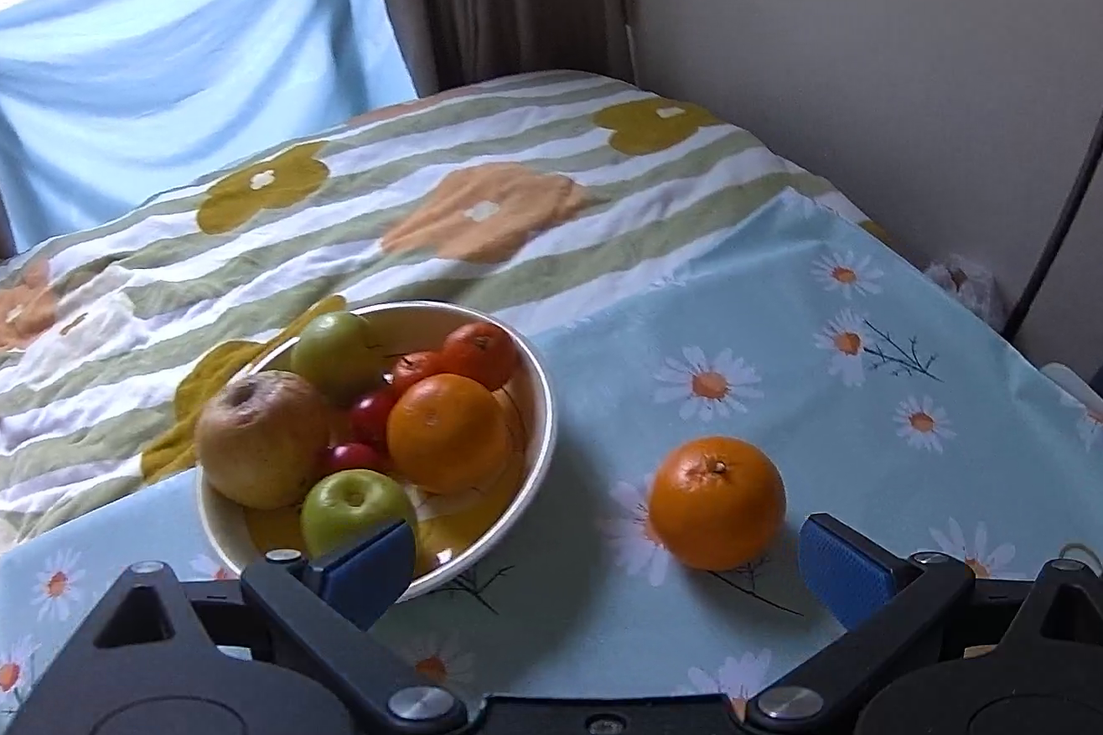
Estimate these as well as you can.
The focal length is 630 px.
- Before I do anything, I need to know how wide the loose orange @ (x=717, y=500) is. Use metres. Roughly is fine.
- roughly 0.06 m
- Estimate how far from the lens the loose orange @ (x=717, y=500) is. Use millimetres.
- roughly 251 mm
